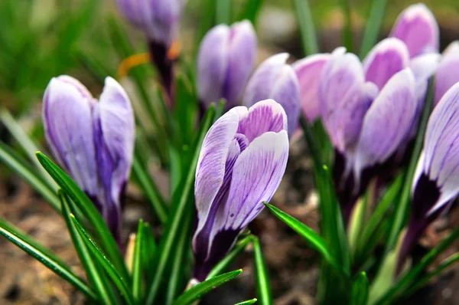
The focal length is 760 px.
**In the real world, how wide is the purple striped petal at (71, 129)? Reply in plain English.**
About 1.4 centimetres.

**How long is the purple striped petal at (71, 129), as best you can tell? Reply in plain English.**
3.7 centimetres end to end.

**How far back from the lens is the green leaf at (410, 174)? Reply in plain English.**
25.8 centimetres from the camera.

